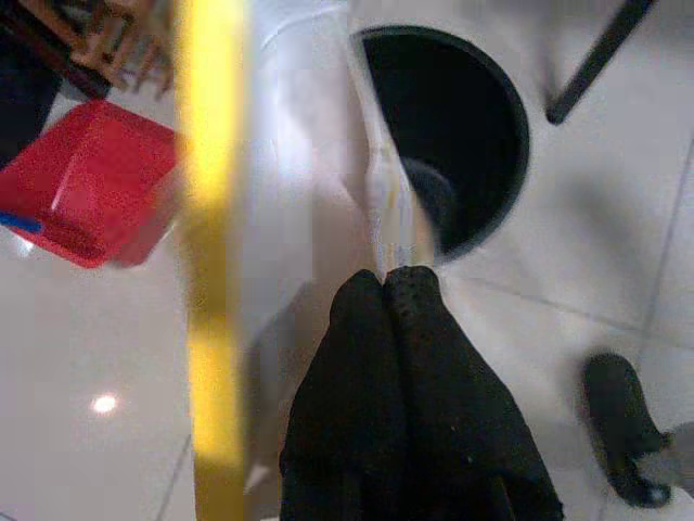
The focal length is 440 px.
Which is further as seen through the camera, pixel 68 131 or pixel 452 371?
pixel 68 131

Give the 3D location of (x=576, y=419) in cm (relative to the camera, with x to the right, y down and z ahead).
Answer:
(29.3, 20.8, 57.1)

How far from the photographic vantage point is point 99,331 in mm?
665

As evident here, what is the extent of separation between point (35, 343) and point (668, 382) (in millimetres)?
909

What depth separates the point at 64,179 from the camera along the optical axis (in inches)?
27.85

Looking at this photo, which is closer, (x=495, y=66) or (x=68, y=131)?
(x=495, y=66)

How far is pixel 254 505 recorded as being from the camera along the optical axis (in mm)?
73

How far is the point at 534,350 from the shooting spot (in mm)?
589

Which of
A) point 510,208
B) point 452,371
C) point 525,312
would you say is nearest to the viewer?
point 452,371

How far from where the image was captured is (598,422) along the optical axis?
544 millimetres

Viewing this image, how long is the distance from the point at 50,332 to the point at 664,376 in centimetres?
88.1

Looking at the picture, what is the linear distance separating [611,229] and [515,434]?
0.643 m

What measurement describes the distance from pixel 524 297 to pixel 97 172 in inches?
26.91

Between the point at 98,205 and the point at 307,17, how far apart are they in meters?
0.710

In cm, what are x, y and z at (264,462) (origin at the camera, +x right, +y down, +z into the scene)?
(-1.6, 3.7, 7.9)

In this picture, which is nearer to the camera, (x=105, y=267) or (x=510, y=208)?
(x=510, y=208)

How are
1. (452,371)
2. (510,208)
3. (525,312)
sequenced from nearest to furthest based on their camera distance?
(452,371), (510,208), (525,312)

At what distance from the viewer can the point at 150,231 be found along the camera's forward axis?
658mm

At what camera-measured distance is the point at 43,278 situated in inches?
26.96

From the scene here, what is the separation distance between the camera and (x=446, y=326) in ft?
0.242

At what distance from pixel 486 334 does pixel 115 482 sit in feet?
1.846

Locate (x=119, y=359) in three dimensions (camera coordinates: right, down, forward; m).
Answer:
(-0.349, 0.149, 0.654)

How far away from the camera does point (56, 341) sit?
670 mm
